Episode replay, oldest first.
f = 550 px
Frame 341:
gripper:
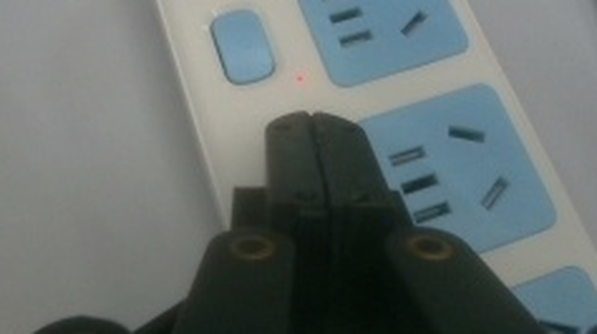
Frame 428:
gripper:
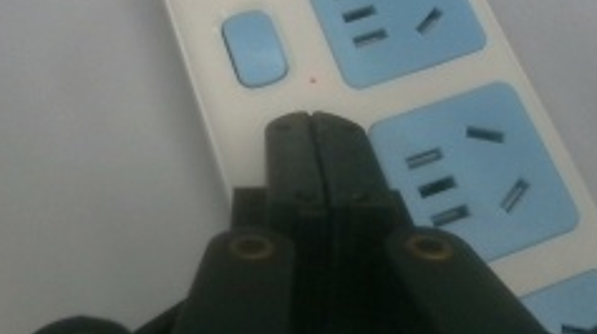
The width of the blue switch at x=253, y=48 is 0.4 in.
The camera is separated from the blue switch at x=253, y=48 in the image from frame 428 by 4.8 in.
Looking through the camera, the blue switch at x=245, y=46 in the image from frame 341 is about 4.9 in away.
